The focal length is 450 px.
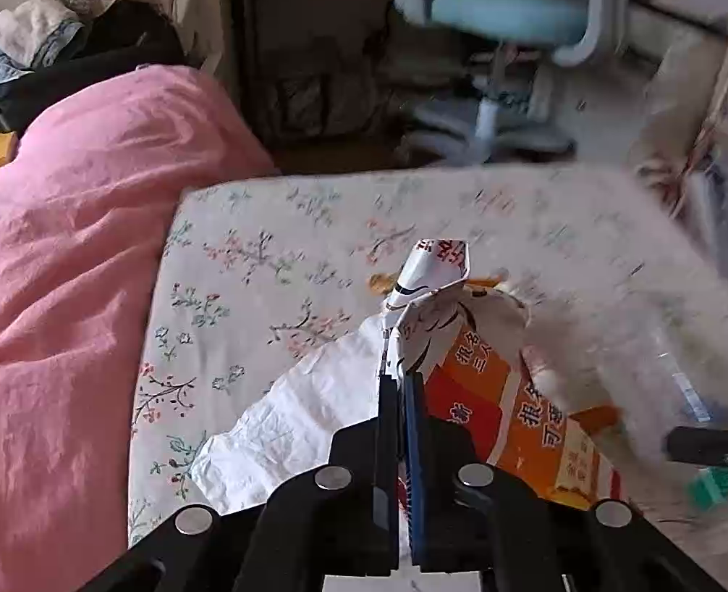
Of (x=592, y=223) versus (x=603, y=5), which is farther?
(x=603, y=5)

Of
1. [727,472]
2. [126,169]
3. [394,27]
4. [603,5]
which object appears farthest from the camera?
[394,27]

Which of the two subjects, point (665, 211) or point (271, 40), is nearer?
point (665, 211)

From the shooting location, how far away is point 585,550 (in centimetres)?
6.1

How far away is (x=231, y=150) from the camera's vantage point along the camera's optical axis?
51.7 centimetres

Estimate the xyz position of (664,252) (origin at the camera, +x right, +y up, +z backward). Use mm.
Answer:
(291, 39, -361)

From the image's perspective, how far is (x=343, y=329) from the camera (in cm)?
30.2

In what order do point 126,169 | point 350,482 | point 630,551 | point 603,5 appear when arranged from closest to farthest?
point 630,551 < point 350,482 < point 126,169 < point 603,5

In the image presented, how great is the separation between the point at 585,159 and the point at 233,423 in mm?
1109

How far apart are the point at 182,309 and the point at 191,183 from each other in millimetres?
174

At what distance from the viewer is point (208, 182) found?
440 mm

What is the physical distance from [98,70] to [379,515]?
2.332ft

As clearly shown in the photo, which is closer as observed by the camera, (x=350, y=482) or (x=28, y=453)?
(x=350, y=482)

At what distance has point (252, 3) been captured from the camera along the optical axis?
48.92 inches

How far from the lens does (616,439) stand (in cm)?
24.1

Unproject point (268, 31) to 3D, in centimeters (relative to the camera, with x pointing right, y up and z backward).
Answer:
(-34.7, 90.9, -133.2)

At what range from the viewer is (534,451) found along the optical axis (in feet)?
0.483

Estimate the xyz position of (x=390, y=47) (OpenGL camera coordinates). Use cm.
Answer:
(7.7, 80.8, -129.6)

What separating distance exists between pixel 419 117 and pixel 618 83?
20.83 inches

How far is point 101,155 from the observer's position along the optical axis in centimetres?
38.1

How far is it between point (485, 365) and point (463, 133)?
998 millimetres

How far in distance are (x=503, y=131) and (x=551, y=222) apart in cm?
73.4

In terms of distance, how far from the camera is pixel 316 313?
0.311 metres
